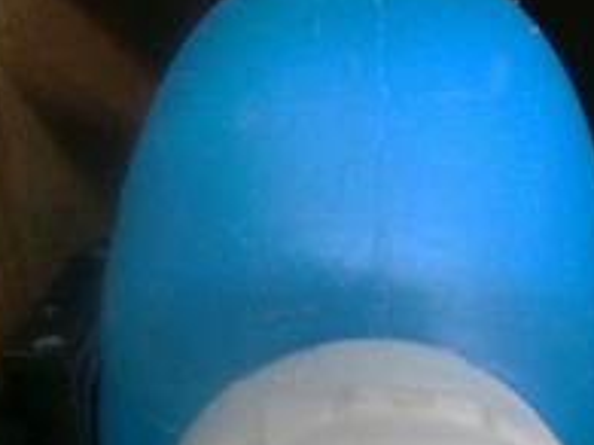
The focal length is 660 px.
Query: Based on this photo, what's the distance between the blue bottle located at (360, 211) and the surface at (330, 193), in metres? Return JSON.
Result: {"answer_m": 0.003}
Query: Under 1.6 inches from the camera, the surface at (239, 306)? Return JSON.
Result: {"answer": false}
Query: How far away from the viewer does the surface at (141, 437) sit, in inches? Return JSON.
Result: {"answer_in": 2.7}
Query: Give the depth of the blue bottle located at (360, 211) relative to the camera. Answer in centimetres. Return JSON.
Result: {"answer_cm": 6.4}
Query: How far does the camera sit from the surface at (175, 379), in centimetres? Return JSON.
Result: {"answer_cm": 6.8}
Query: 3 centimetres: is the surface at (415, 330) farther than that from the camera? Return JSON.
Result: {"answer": true}
